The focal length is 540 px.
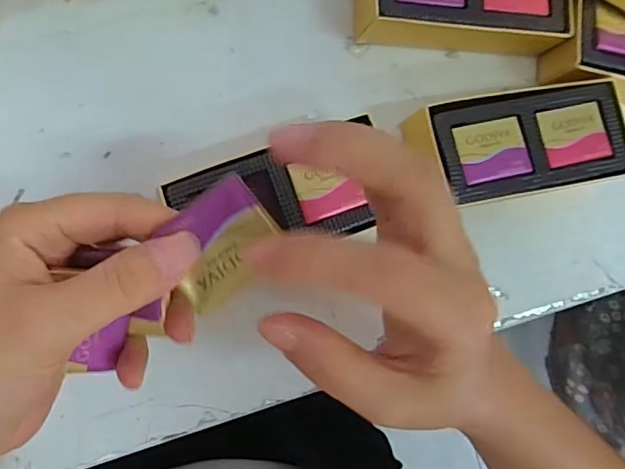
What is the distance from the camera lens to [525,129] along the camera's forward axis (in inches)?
12.00

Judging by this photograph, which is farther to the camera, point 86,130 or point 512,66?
point 512,66

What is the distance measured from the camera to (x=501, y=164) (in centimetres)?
29.8

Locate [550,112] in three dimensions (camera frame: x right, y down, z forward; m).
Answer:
(0.125, -0.067, 0.311)

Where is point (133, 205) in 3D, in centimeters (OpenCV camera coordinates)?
(-6.2, -1.0, 17.4)

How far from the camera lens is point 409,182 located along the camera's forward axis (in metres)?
0.160

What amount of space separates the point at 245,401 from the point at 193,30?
203 millimetres

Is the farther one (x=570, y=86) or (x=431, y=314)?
(x=570, y=86)

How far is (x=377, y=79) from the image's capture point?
0.317m

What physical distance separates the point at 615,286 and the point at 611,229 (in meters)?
0.034

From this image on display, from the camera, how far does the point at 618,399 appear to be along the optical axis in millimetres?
661

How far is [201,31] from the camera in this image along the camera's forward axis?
287mm

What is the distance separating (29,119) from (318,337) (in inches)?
7.53

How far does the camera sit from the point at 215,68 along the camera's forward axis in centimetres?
28.9

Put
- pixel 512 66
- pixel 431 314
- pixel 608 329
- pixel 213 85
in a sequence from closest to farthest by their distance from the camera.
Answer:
pixel 431 314, pixel 213 85, pixel 512 66, pixel 608 329

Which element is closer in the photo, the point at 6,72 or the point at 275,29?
the point at 6,72

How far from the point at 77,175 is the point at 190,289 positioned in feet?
0.426

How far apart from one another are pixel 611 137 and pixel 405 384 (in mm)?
216

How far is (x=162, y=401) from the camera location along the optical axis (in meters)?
0.269

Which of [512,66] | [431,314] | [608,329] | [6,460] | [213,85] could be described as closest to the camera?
[431,314]

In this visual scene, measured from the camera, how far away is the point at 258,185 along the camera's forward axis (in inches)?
10.26

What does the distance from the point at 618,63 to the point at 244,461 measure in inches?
13.72

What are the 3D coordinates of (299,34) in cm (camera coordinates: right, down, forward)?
(-1.0, -11.4, 30.3)
